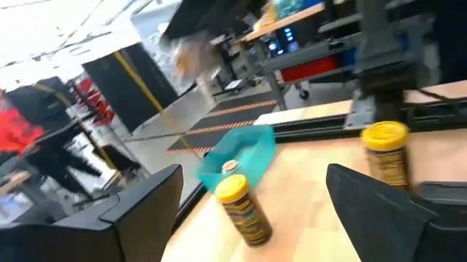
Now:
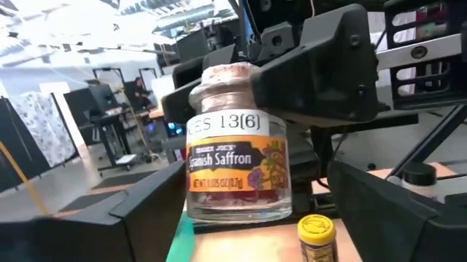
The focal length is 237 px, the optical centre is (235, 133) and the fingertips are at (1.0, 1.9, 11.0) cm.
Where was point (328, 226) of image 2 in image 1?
[400, 132]
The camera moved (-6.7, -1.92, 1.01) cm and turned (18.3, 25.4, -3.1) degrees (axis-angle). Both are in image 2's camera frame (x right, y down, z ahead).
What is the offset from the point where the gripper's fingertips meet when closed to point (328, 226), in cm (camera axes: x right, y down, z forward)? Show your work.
In image 1: (400, 132)
Lens distortion: small
Corrected for the turn = (400, 132) rotated by (-18.3, -25.4, 3.1) degrees = (276, 210)
Shift in x = 276 - 328 = -52 px
Pixels from centre = 276 - 235 = 41 px
Depth = (focal length * move right - pixels from centre * move ahead) / shift = (237 * (-6.7) - 41 * 1.01) / (-52) = (-1587.9 - 41.41) / (-52) = -1629.31 / (-52) = 31.3 cm
Right of the camera ≈ 12.4 cm
Down from the camera ≈ 12.5 cm
From the fingertips = (right, down, depth) - fingertips = (12.4, 12.5, 31.3) - (1.0, 1.9, 11.0) = (11.4, 10.6, 20.3) cm
Would closing now pinch that exact spot? no
